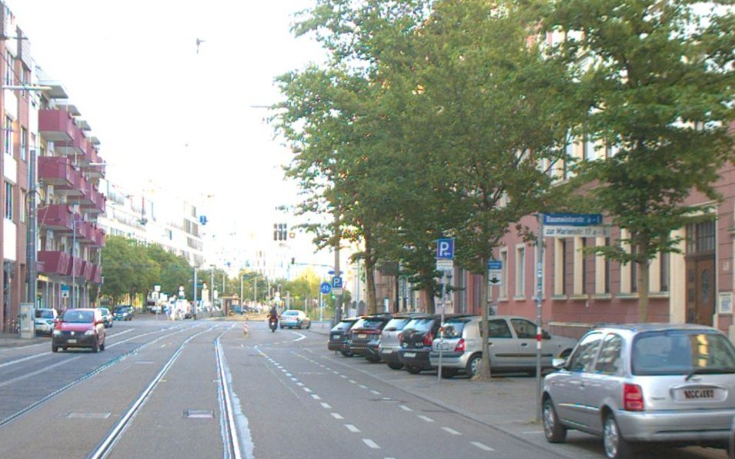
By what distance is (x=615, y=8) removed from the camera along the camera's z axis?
17.4 meters

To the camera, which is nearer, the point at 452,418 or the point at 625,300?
the point at 452,418

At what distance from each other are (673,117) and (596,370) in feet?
12.3

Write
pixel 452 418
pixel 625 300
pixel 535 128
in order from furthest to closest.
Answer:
1. pixel 625 300
2. pixel 535 128
3. pixel 452 418

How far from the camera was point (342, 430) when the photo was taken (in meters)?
16.3

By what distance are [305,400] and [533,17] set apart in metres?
7.27

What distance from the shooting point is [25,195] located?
231 feet

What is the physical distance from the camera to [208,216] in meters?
61.7

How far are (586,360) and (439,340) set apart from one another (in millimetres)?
14740

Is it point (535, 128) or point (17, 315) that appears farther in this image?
point (17, 315)

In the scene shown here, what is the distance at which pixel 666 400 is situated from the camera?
13.1 metres

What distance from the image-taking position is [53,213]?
74806 millimetres

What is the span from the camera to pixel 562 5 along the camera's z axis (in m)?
17.3

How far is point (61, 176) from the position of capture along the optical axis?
75135mm

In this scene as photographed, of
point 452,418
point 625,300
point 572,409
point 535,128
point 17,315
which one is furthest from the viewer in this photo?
point 17,315

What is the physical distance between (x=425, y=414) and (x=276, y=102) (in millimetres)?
26058

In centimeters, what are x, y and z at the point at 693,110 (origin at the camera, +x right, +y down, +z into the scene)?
(405, -141, 1613)

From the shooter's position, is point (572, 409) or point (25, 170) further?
point (25, 170)

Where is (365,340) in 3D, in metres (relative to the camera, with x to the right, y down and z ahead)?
(-0.08, 3.31, 38.74)

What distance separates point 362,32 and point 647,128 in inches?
747

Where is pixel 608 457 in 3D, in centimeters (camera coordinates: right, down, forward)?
(257, 234, 1354)

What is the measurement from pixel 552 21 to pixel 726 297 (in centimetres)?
1140

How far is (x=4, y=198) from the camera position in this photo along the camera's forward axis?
6203 centimetres
